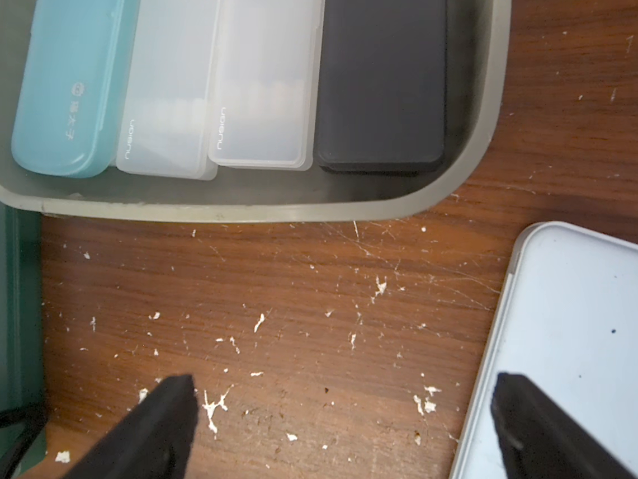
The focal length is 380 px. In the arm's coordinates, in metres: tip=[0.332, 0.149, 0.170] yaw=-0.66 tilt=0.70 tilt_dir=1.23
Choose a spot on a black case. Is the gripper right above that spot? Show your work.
Black case: pixel (380, 118)
Where the gripper would land: (386, 318)
Error right in the image ≈ 0.004 m
Error up in the image ≈ 0.106 m
Image right, in the arm's axes = (cos(yaw), sin(yaw)) = (cos(-0.66), sin(-0.66)) = (0.790, -0.613)
Image up, in the arm's axes = (-sin(yaw), cos(yaw)) = (0.613, 0.790)
Move = error right × image right + error up × image up = 0.004 × (0.790, -0.613) + 0.106 × (0.613, 0.790) = (0.068, 0.081) m
Goal = tip + move = (0.332, 0.149) + (0.068, 0.081) = (0.400, 0.230) m
Distance to move = √(0.068² + 0.081²) = 0.106 m
Lined up (within 0.02 m)? 0.106 ≥ 0.02, so no
